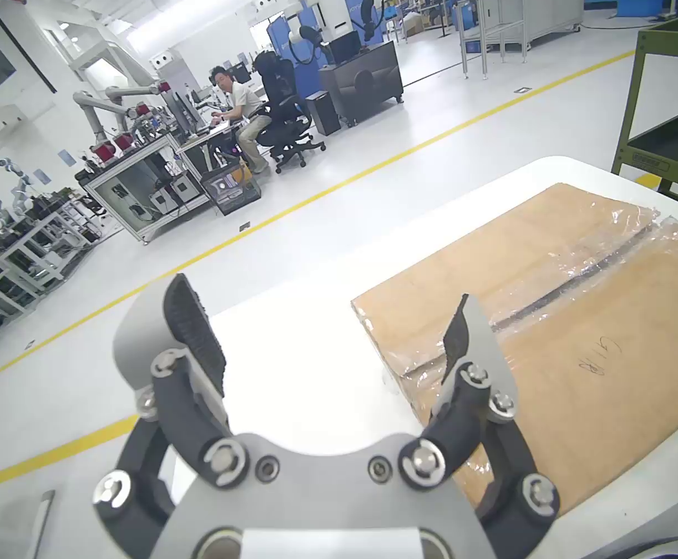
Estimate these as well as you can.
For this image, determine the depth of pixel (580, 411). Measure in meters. The camera is 0.17 meters from pixel (580, 411).
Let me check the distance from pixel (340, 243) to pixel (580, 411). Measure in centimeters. Close to 158 centimeters.
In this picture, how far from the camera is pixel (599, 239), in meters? Its depth is about 0.25 meters.
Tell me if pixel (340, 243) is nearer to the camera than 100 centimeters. No.
